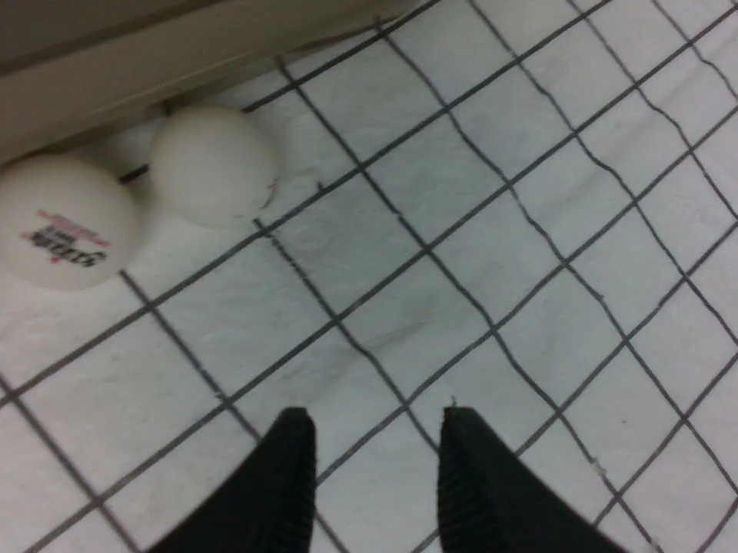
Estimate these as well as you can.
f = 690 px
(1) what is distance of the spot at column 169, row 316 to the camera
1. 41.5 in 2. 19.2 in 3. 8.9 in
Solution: 3
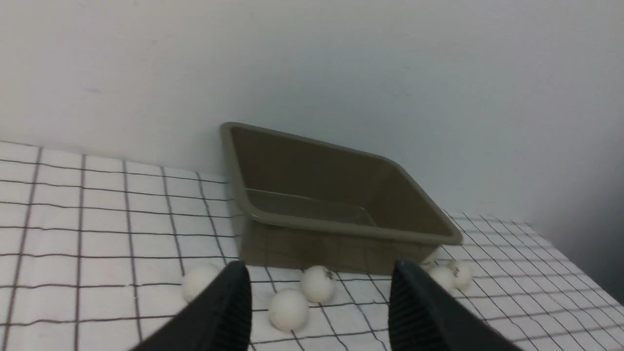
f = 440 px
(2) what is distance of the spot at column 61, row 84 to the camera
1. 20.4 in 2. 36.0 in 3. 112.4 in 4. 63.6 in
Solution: 1
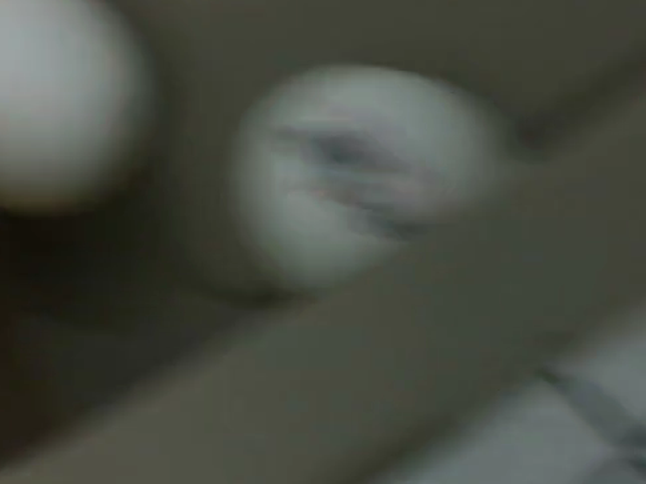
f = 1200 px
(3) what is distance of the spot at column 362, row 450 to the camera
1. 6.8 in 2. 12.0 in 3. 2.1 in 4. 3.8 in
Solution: 4
